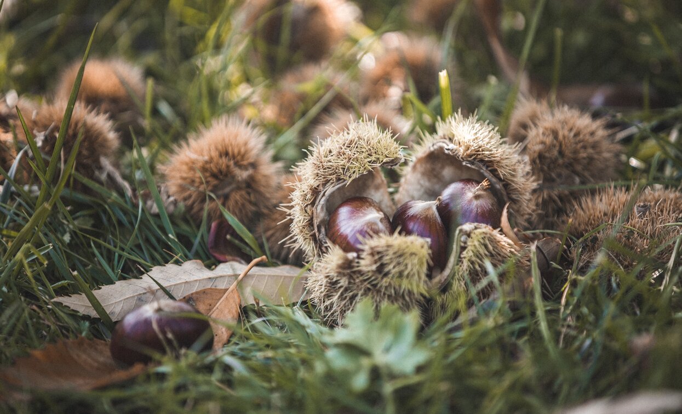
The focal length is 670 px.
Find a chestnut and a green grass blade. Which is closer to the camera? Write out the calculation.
Chestnut: pixel (158, 331), depth ≈ 20.7 cm
Green grass blade: pixel (64, 124), depth ≈ 24.4 cm
Compare the depths: 20.7 < 24.4
Closer: chestnut
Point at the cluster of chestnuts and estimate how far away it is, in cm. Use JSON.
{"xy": [417, 217], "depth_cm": 22.3}
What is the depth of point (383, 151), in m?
0.235
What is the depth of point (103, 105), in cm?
32.2
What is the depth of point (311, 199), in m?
0.235
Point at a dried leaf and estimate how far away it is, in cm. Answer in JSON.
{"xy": [191, 283], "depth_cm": 24.3}
